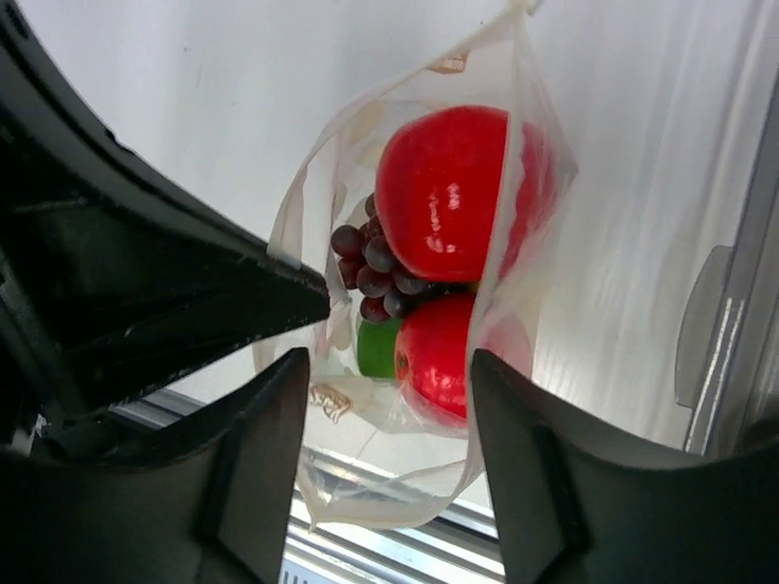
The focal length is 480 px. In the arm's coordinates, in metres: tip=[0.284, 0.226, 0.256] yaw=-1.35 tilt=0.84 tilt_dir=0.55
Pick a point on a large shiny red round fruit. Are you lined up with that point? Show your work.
Large shiny red round fruit: pixel (440, 158)
Spot straight below the gripper: (501, 295)
Gap right in the picture: about 0.008 m, ignoring height (the point only appears left of the landing spot because of the viewpoint)
Gap up in the picture: about 0.067 m
Picture right, in the arm's axes = (cos(yaw), sin(yaw)) = (cos(-1.35), sin(-1.35)) = (0.219, -0.976)
Picture up, in the arm's axes = (-sin(yaw), cos(yaw)) = (0.976, 0.219)
Move = gap right * picture right + gap up * picture up = 0.008 * (0.219, -0.976) + 0.067 * (0.976, 0.219) = (0.067, 0.007) m
Goal = tip + move = (0.284, 0.226) + (0.067, 0.007) = (0.351, 0.233) m
Length of the move = sqrt(0.067^2 + 0.007^2) = 0.067 m
Lined up (within 0.02 m)? 0.067 >= 0.02, so no
